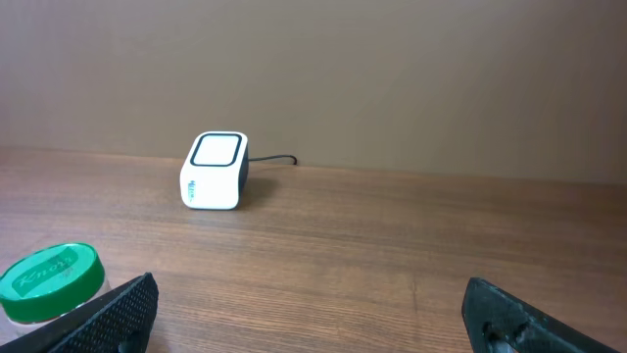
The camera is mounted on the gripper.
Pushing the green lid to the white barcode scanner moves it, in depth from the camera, farther
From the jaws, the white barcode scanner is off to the left as seen in the photo.
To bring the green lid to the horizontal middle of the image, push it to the right.
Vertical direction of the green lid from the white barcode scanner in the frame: down
